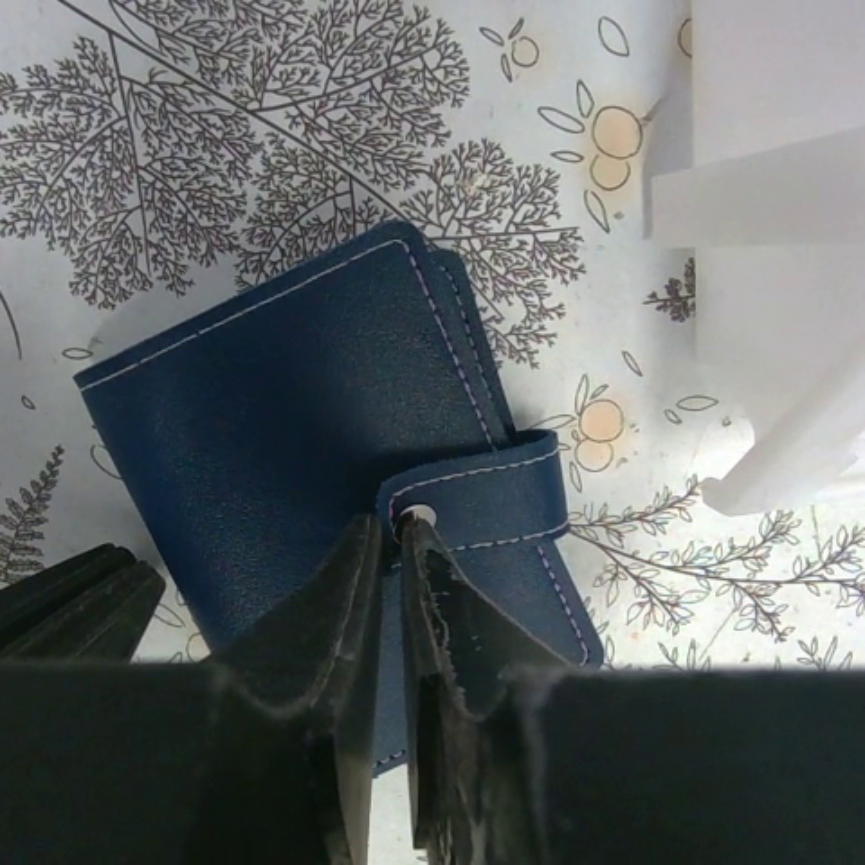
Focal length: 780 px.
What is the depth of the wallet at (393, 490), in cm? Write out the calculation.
True size ≈ 7.6 cm
Edge pixels: (185, 593), (518, 430)
Size in pixels = √((518 − 185)² + (593 − 430)²) = 371 px
Depth = focal length × true size ÷ size in pixels = 780 × 7.6 ÷ 371 = 16.0 cm
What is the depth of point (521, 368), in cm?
16.6
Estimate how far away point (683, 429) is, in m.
0.17
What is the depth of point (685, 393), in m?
0.17
